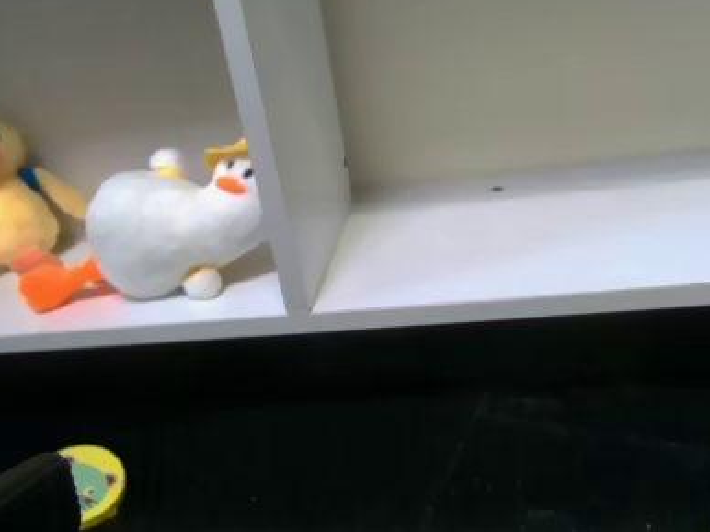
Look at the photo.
If the yellow plush duck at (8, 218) shifted slightly left in the frame, would the horizontal distance between the yellow plush duck and the white duck plush shrink?
A. no
B. yes
Answer: A
To hold on to the white duck plush with a single half-width crop, which side should I cut away, left or right?
A. left
B. right
Answer: B
Which direction, right or left, would you tug the yellow plush duck to get it nearer the middle of the image?
A. left
B. right
Answer: B
